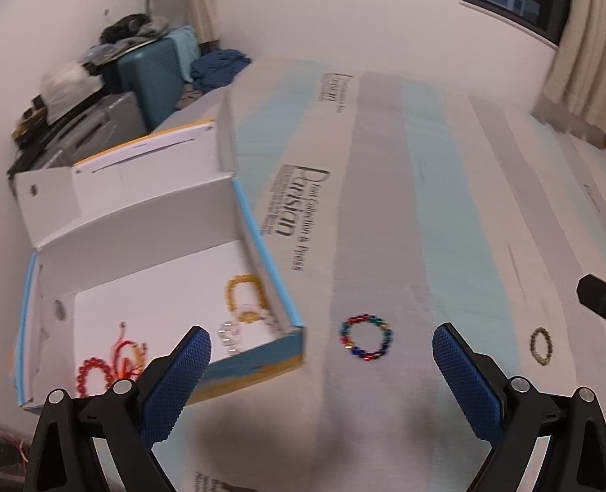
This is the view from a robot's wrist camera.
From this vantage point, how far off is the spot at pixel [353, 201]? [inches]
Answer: 19.9 inches
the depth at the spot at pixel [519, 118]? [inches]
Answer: 31.9 inches
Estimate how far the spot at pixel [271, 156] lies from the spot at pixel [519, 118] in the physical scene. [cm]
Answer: 106.0 centimeters
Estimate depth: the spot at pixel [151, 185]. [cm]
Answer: 51.6 centimeters
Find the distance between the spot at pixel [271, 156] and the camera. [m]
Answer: 0.604 meters
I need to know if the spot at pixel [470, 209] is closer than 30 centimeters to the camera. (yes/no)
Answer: no
